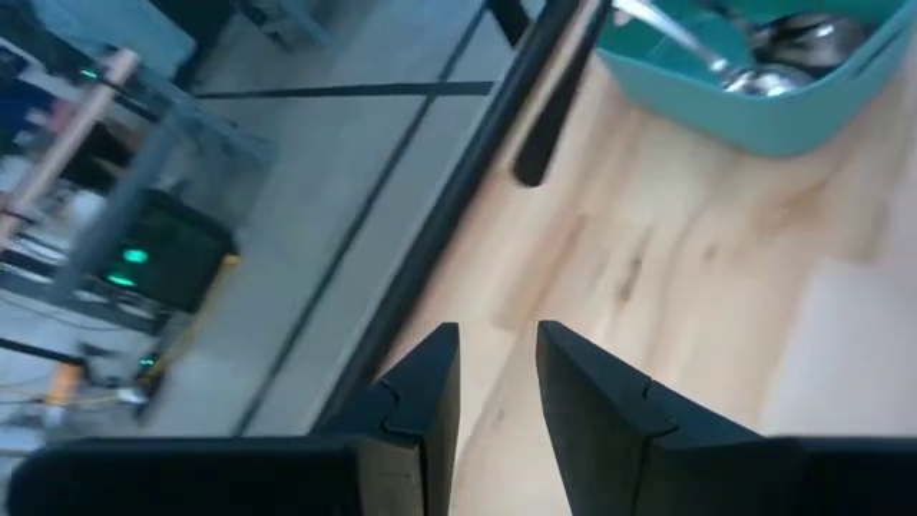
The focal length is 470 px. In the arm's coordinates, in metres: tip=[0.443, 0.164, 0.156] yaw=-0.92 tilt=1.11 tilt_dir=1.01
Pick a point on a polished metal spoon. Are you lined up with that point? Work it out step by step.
Polished metal spoon: pixel (762, 79)
Going straight down, the gripper lands at: (680, 472)
Offset right in the image ≈ 0.101 m
Offset up in the image ≈ 0.177 m
Image right, in the arm's axes = (cos(yaw), sin(yaw)) = (cos(-0.92), sin(-0.92)) = (0.606, -0.796)
Image up, in the arm's axes = (-sin(yaw), cos(yaw)) = (0.796, 0.606)
Move = offset right × image right + offset up × image up = 0.101 × (0.606, -0.796) + 0.177 × (0.796, 0.606) = (0.202, 0.027) m
Goal = tip + move = (0.443, 0.164) + (0.202, 0.027) = (0.645, 0.191) m
Length of the move = √(0.202² + 0.027²) = 0.204 m
Lined up (within 0.02 m)? 0.204 ≥ 0.02, so no
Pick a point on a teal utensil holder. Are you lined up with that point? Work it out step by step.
Teal utensil holder: pixel (775, 126)
Going straight down, the gripper lands at: (680, 472)
Offset right in the image ≈ 0.094 m
Offset up in the image ≈ 0.136 m
Image right, in the arm's axes = (cos(yaw), sin(yaw)) = (cos(-0.92), sin(-0.92)) = (0.606, -0.796)
Image up, in the arm's axes = (-sin(yaw), cos(yaw)) = (0.796, 0.606)
Move = offset right × image right + offset up × image up = 0.094 × (0.606, -0.796) + 0.136 × (0.796, 0.606) = (0.165, 0.008) m
Goal = tip + move = (0.443, 0.164) + (0.165, 0.008) = (0.608, 0.172) m
Length of the move = √(0.165² + 0.008²) = 0.165 m
Lined up (within 0.02 m)? 0.165 ≥ 0.02, so no
